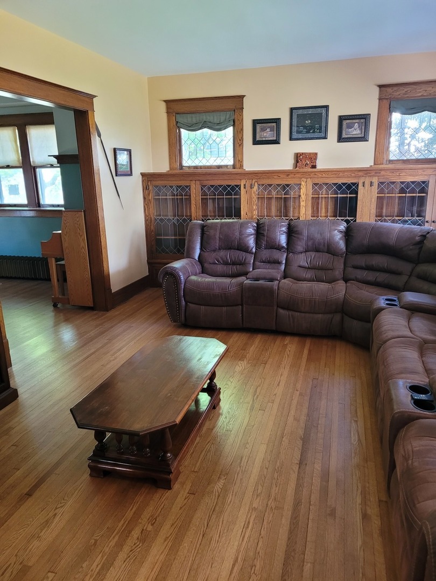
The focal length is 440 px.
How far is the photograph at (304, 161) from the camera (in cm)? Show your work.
Edges: (294, 160), (317, 160)
True size: about 27.5 cm
Size in the image = 317 - 294 = 23 px
Depth = focal length * true size / size in the image = 440 * 27.5 / 23 = 526.1 cm
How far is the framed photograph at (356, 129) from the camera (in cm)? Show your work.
Edges: (338, 128), (369, 128)
True size: about 37.4 cm
Size in the image = 369 - 338 = 31 px
Depth = focal length * true size / size in the image = 440 * 37.4 / 31 = 530.8 cm
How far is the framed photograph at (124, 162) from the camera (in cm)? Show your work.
Edges: (122, 148), (123, 176)
True size: about 33.5 cm
Size in the image = sqrt((123 - 122)^2 + (176 - 148)^2) = 28 px
Depth = focal length * true size / size in the image = 440 * 33.5 / 28 = 526.4 cm
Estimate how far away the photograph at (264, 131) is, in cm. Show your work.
Edges: (252, 131), (280, 131)
True size: about 34.7 cm
Size in the image = 280 - 252 = 28 px
Depth = focal length * true size / size in the image = 440 * 34.7 / 28 = 545.3 cm
